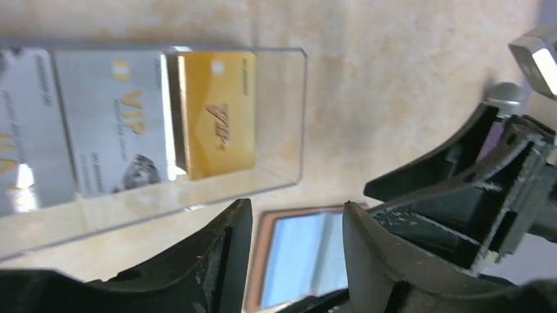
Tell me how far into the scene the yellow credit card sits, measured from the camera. It's roughly 23.7 cm from the lens.
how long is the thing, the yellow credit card 8.4 cm.
